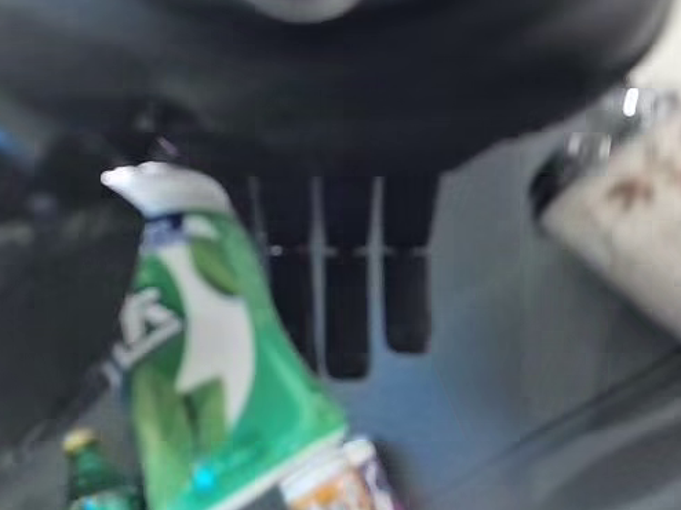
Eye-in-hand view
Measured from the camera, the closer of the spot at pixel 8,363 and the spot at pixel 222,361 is the spot at pixel 8,363.
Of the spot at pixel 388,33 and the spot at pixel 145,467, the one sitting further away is the spot at pixel 145,467.
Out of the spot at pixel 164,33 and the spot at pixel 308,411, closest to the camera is the spot at pixel 164,33.
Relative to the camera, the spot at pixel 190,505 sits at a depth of 8.5 cm.
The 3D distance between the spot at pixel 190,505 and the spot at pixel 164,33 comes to 8.5 cm.
